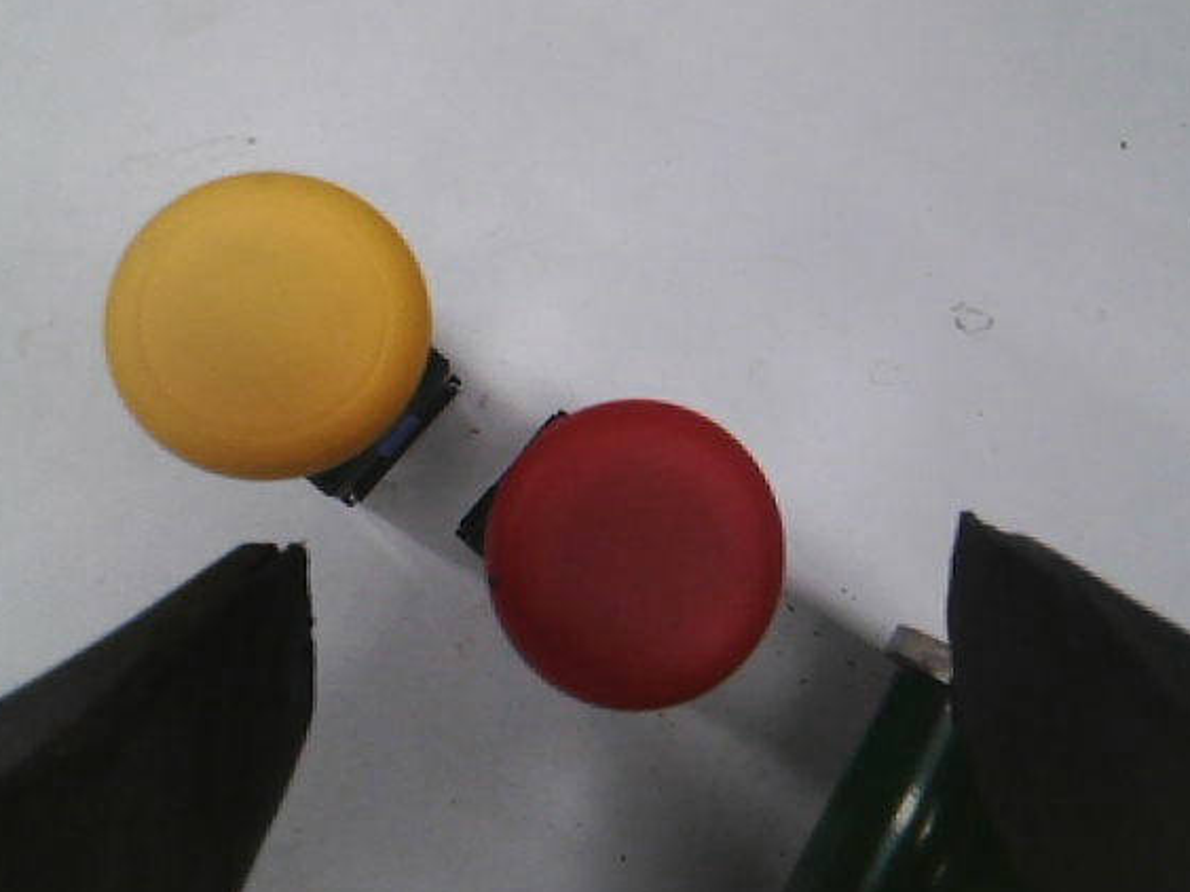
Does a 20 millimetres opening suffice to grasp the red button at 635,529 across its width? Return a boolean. false
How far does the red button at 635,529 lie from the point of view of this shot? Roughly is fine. Roughly 132 millimetres from the viewpoint.
